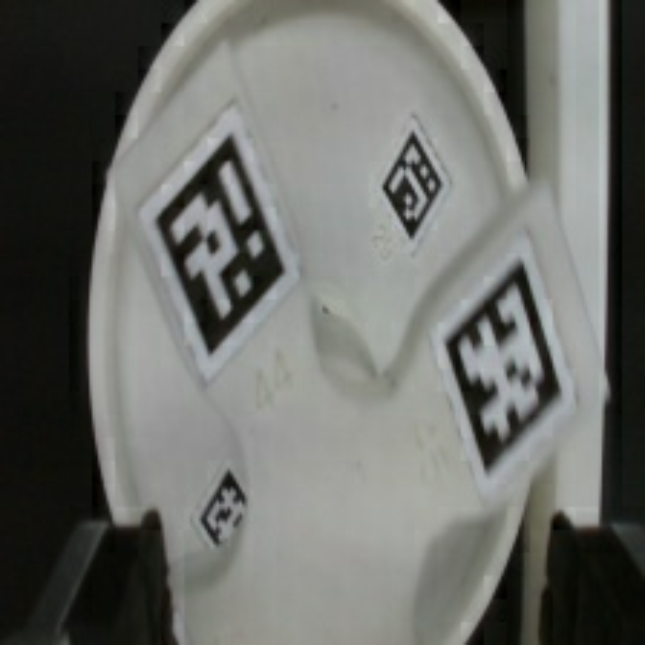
1. which one closer to camera, the spot at [38, 38] or the spot at [237, 577]?
A. the spot at [237, 577]
B. the spot at [38, 38]
A
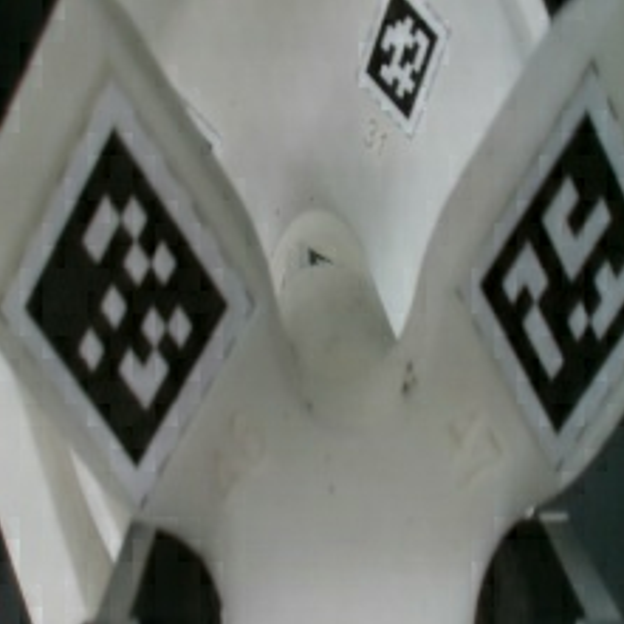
2. which one closer to camera, the spot at [549, 337] or the spot at [450, 94]?
A. the spot at [549, 337]
B. the spot at [450, 94]
A
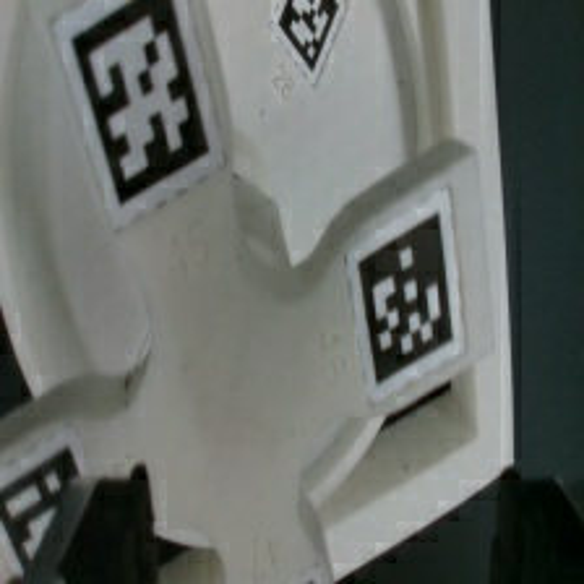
3. which one closer to camera, the spot at [340, 230] or the spot at [554, 504]?
A. the spot at [340, 230]
B. the spot at [554, 504]
B
